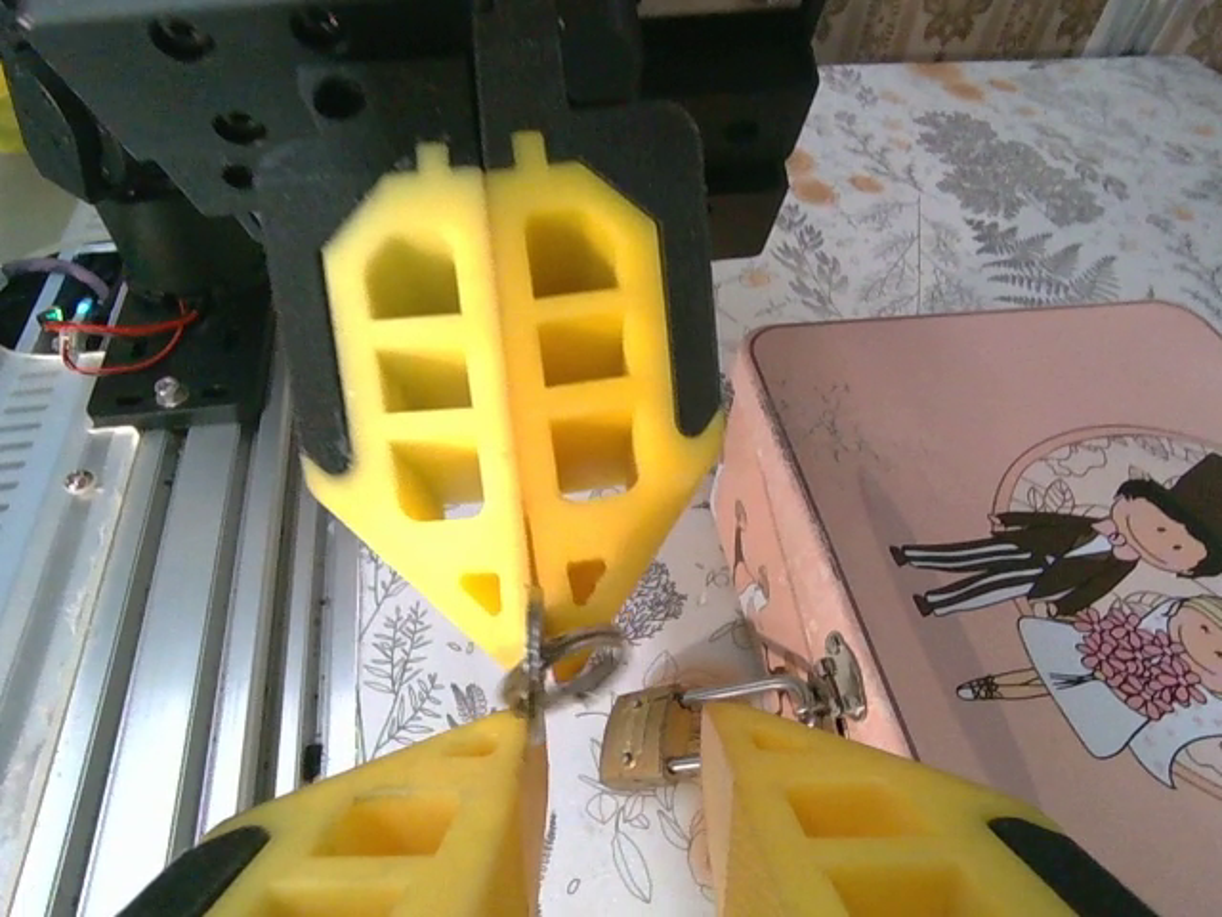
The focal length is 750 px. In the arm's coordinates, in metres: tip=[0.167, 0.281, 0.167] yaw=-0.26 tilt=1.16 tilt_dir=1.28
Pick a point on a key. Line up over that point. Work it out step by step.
Key: at (529, 660)
Where the gripper would land: below the image
Gap right in the image ≈ -0.012 m
Gap up in the image ≈ 0.006 m
Image right, in the arm's axes = (cos(yaw), sin(yaw)) = (cos(-0.26), sin(-0.26)) = (0.966, -0.257)
Image up, in the arm's axes = (-sin(yaw), cos(yaw)) = (0.257, 0.966)
Move = gap right × image right + gap up × image up = -0.012 × (0.966, -0.257) + 0.006 × (0.257, 0.966) = (-0.010, 0.009) m
Goal = tip + move = (0.167, 0.281) + (-0.010, 0.009) = (0.157, 0.290) m
Length of the move = √((-0.010)² + 0.009²) = 0.013 m
Lined up already (within 0.02 m)? 0.013 < 0.02, so yes
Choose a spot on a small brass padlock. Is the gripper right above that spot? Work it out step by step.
Small brass padlock: at (646, 736)
Where the gripper would land: below the image
Gap right in the image ≈ 0.017 m
Gap up in the image ≈ 0.051 m
Image right, in the arm's axes = (cos(yaw), sin(yaw)) = (cos(-0.26), sin(-0.26)) = (0.966, -0.257)
Image up, in the arm's axes = (-sin(yaw), cos(yaw)) = (0.257, 0.966)
Move = gap right × image right + gap up × image up = 0.017 × (0.966, -0.257) + 0.051 × (0.257, 0.966) = (0.030, 0.045) m
Goal = tip + move = (0.167, 0.281) + (0.030, 0.045) = (0.197, 0.326) m
Length of the move = √(0.030² + 0.045²) = 0.054 m
Lined up (within 0.02 m)? 0.054 ≥ 0.02, so no
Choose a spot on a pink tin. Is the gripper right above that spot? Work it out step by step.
Pink tin: at (953, 438)
Where the gripper would land: below the image
Gap right in the image ≈ 0.108 m
Gap up in the image ≈ 0.117 m
Image right, in the arm's axes = (cos(yaw), sin(yaw)) = (cos(-0.26), sin(-0.26)) = (0.966, -0.257)
Image up, in the arm's axes = (-sin(yaw), cos(yaw)) = (0.257, 0.966)
Move = gap right × image right + gap up × image up = 0.108 × (0.966, -0.257) + 0.117 × (0.257, 0.966) = (0.134, 0.085) m
Goal = tip + move = (0.167, 0.281) + (0.134, 0.085) = (0.301, 0.366) m
Length of the move = √(0.134² + 0.085²) = 0.159 m
Lined up (within 0.02 m)? 0.159 ≥ 0.02, so no
